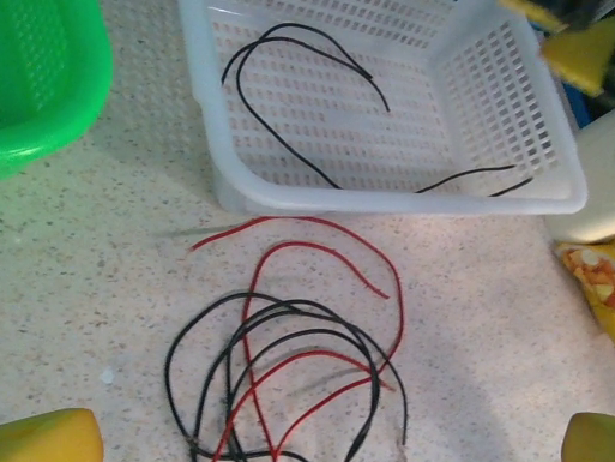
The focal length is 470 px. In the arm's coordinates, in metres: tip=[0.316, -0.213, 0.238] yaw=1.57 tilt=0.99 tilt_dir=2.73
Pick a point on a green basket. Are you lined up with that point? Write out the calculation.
Green basket: at (26, 63)
Where the gripper would land if lowered straight down: (134, 450)
Error right in the picture: about -0.105 m
Error up in the picture: about 0.224 m
Picture right, in the arm's axes = (cos(yaw), sin(yaw)) = (cos(1.57), sin(1.57)) = (0.001, 1.000)
Picture up, in the arm's axes = (-sin(yaw), cos(yaw)) = (-1.000, 0.001)
Move = error right * picture right + error up * picture up = -0.105 * (0.001, 1.000) + 0.224 * (-1.000, 0.001) = (-0.224, -0.105) m
Target = tip + move = (0.316, -0.213) + (-0.224, -0.105) = (0.092, -0.318) m
Distance to move = sqrt((-0.224)^2 + (-0.105)^2) = 0.247 m
Lined up (within 0.02 m)? 0.247 >= 0.02, so no
